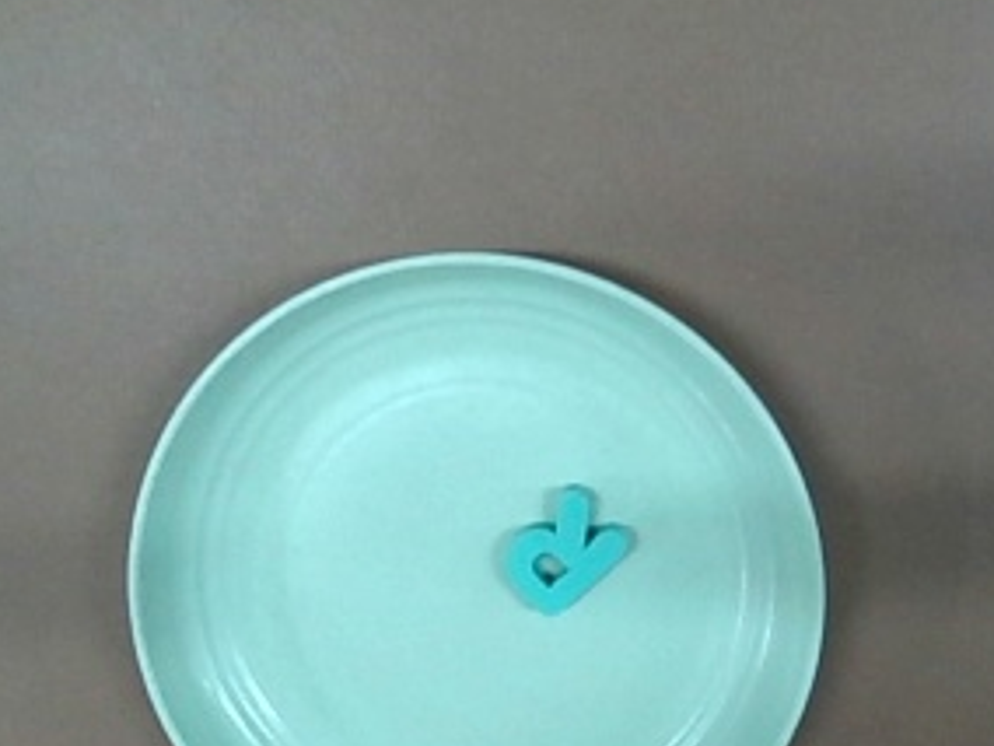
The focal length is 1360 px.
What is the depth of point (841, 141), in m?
0.383
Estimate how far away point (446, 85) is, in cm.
38.4
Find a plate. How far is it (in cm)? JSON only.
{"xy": [481, 579], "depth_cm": 40.8}
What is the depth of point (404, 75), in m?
0.384
